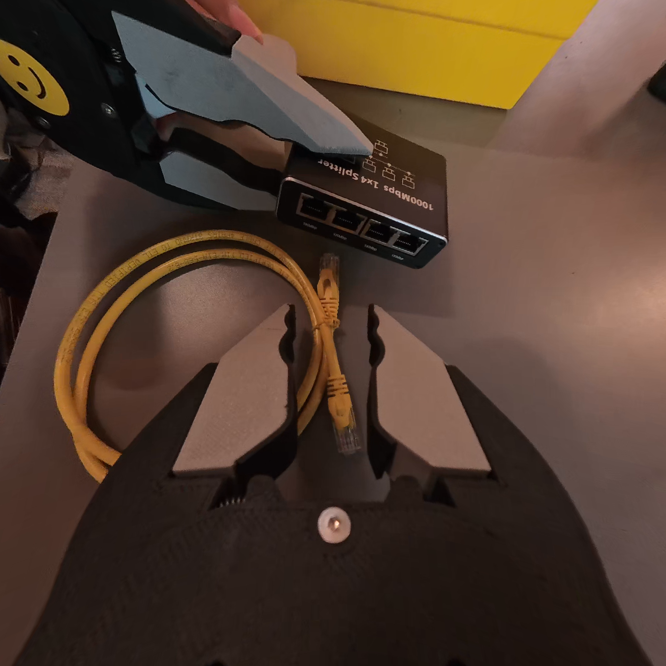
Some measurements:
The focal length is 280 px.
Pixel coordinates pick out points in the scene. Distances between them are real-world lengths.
How much is the distance from point (423,593) to point (191,247)? Reply in plain English. Around 196 millimeters.
Point (571,396) or point (29,73): which one is nearer the camera? Reply in plain English. Point (29,73) is closest.
In terms of depth, which comes first from the camera: point (125,636) or point (5,208)? Reply in plain English. Going with point (125,636).
How far does point (248,159) lie from the point of view of this shot? Reply in plain English. Roughly 161 millimeters from the viewpoint.
Report the depth value at point (191,247). Reply in plain English. Approximately 178 millimeters.
